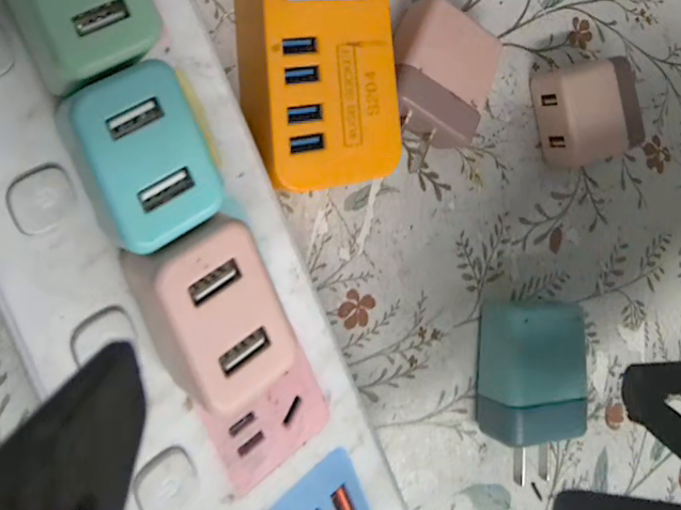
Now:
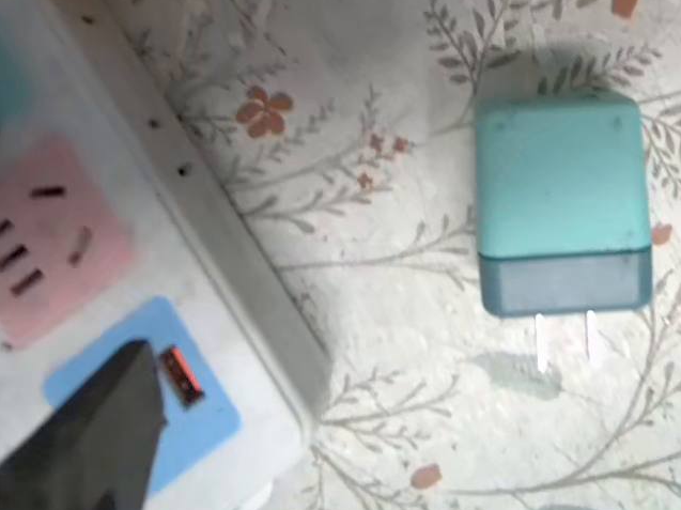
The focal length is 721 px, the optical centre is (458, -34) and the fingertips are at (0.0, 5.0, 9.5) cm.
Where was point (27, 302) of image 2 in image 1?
[249, 459]
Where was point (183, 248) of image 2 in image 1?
[358, 409]
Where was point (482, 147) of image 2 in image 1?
[489, 334]
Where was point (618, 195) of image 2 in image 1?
[575, 363]
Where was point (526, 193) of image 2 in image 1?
[533, 363]
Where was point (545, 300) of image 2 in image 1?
[540, 435]
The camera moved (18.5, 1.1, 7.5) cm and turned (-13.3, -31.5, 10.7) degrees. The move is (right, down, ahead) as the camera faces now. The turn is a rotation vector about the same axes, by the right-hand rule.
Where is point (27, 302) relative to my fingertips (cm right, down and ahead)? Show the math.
Same point in image 1: (249, 459)
Lens distortion: small
Corrected for the turn = (249, 459) rotated by (13.3, 31.5, -10.7) degrees = (729, 242)
Shift in x = 729 - 27 = 702 px
Pixels from centre = 729 - 458 = 271 px
Depth = (focal length * move right - pixels from centre * move ahead) / shift = (721 * 18.5 - 271 * 7.5) / 702 = (13338.5 - 2032.5) / 702 = 11306 / 702 = 16.1 cm
Right of the camera ~ -9.7 cm
Down from the camera ~ 7.0 cm
Offset = (right, down, depth) - fingertips = (-9.7, 7.0, 16.1) - (0.0, 5.0, 9.5) = (-9.7, 2.0, 6.6) cm
Between the fingers? no
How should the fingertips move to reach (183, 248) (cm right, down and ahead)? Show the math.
Same point in image 1: (358, 409)
Lens distortion: small
Corrected for the turn = (358, 409) rotated by (13.3, 31.5, -10.7) degrees = (833, 208)
Shift in x = 833 - 183 = 650 px
Pixels from centre = 833 - 458 = 375 px
Depth = (focal length * move right - pixels from centre * move ahead) / shift = (721 * 18.5 - 375 * 7.5) / 650 = (13338.5 - 2812.5) / 650 = 10526 / 650 = 16.2 cm
Right of the camera ~ -6.2 cm
Down from the camera ~ 5.9 cm
Offset = (right, down, depth) - fingertips = (-6.2, 5.9, 16.2) - (0.0, 5.0, 9.5) = (-6.2, 0.9, 6.7) cm
Between the fingers? no
